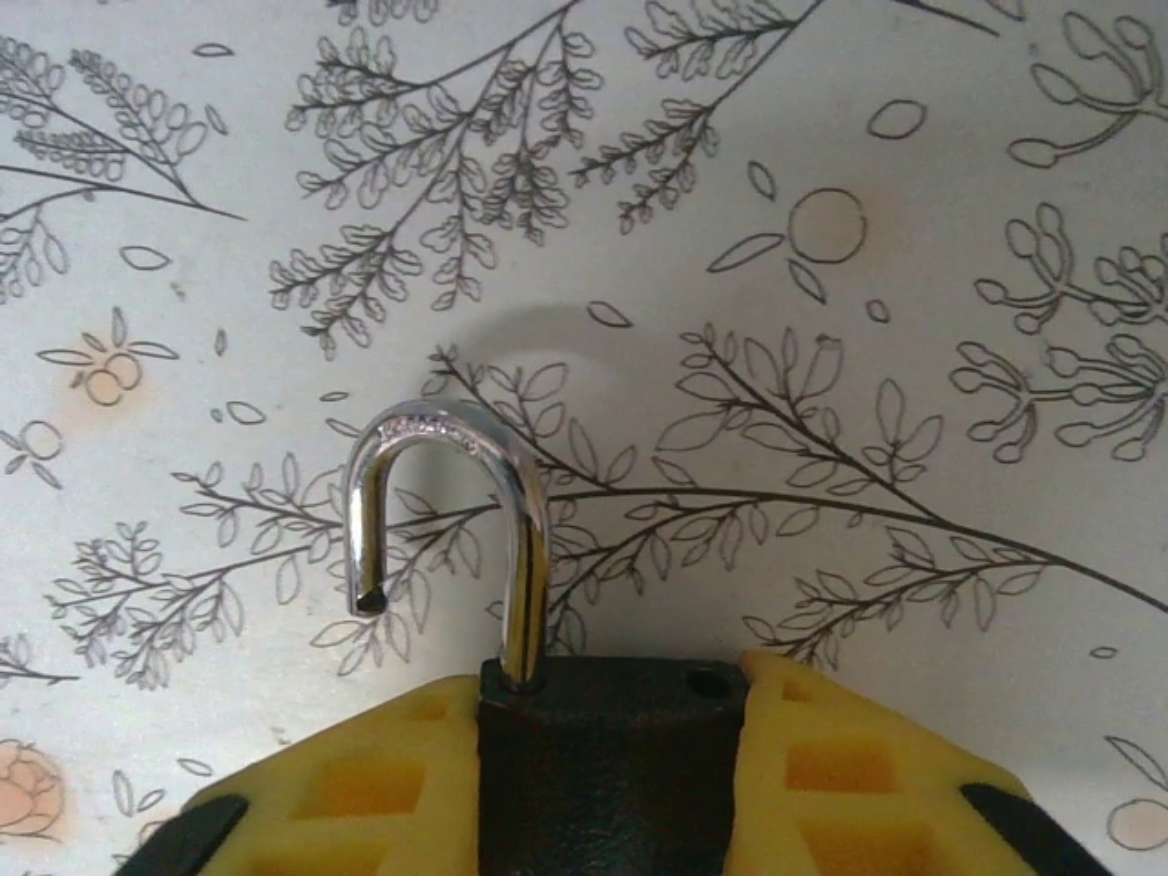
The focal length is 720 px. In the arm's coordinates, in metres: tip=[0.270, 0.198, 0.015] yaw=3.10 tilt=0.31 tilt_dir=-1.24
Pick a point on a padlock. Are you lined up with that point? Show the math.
Padlock: at (612, 767)
Going straight down, the gripper lands at: (598, 708)
Gap right in the picture ≈ 0.004 m
Gap up in the picture ≈ 0.002 m
Picture right, in the arm's axes = (cos(yaw), sin(yaw)) = (cos(3.10), sin(3.10)) = (-0.999, 0.042)
Picture up, in the arm's axes = (-sin(yaw), cos(yaw)) = (-0.042, -0.999)
Move = gap right · picture right + gap up · picture up = 0.004 · (-0.999, 0.042) + 0.002 · (-0.042, -0.999) = (-0.004, -0.002) m
Target = tip + move = (0.270, 0.198) + (-0.004, -0.002) = (0.266, 0.196) m
Length of the move = √((-0.004)² + (-0.002)²) = 0.004 m
Lined up (within 0.02 m)? 0.004 < 0.02, so yes
